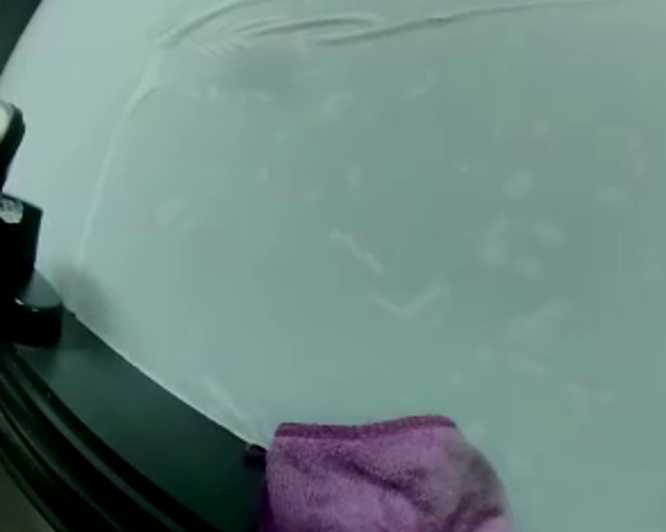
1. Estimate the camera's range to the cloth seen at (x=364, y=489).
About 11.4 centimetres.
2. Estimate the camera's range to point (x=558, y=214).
About 12.1 centimetres.
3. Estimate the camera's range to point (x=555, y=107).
About 12.7 centimetres.
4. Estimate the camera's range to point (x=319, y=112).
About 17.0 centimetres.
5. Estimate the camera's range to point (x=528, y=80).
About 13.4 centimetres.
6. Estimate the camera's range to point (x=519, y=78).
About 13.5 centimetres.
